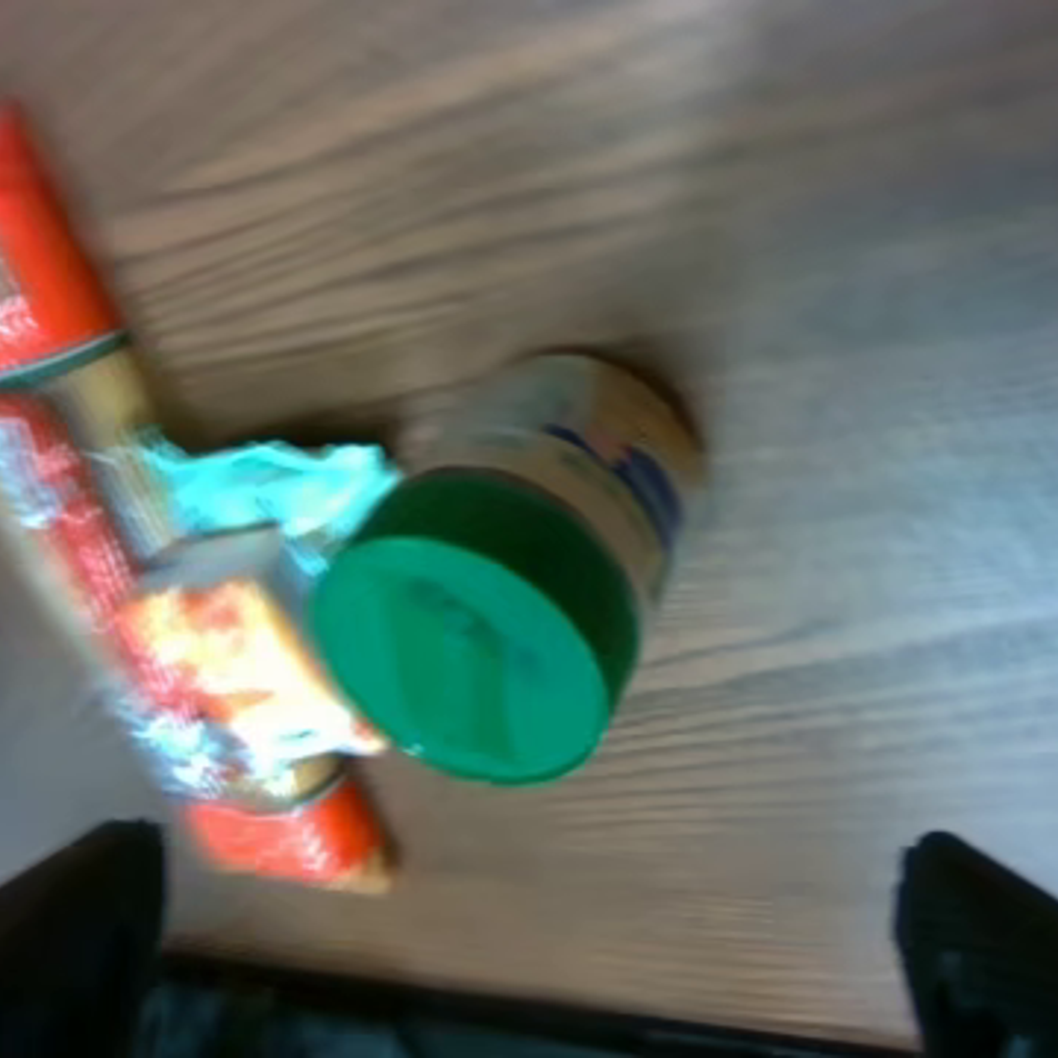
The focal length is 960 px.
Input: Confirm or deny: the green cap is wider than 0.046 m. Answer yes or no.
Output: yes
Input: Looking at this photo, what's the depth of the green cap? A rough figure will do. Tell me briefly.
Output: Roughly 0.18 m.
